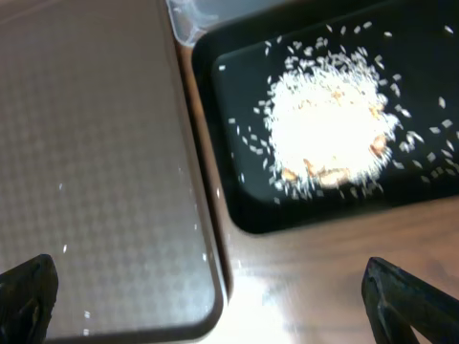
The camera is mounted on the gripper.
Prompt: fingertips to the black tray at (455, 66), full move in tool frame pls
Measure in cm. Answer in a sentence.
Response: To land the fingertips on the black tray at (455, 66), translate the gripper 21.3 cm to the right, 4.3 cm up and 20.7 cm forward.

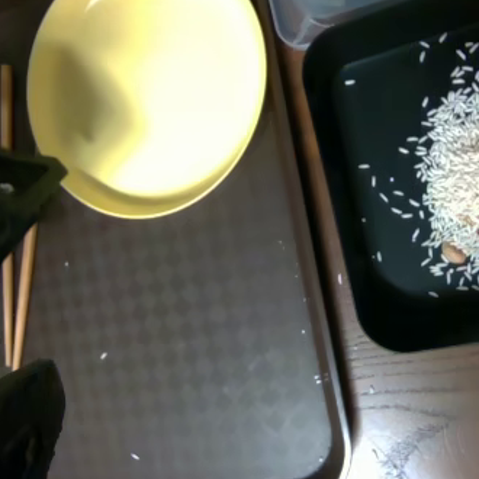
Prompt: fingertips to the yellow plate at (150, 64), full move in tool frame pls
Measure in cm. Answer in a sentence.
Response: To land the fingertips on the yellow plate, translate the gripper 10.1 cm to the left, 4.1 cm up and 28.3 cm forward.

